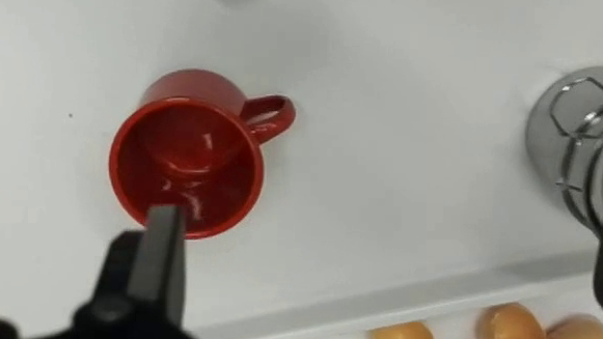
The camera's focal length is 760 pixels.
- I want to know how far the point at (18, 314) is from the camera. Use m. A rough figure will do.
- I'd say 0.57 m.
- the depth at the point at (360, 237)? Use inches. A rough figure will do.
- Estimated at 22 in.
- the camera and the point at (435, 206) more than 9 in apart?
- Yep
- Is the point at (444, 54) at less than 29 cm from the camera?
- Nope
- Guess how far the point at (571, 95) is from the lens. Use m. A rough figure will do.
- Somewhere near 0.45 m.
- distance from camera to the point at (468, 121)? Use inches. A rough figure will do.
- Estimated at 20 in.
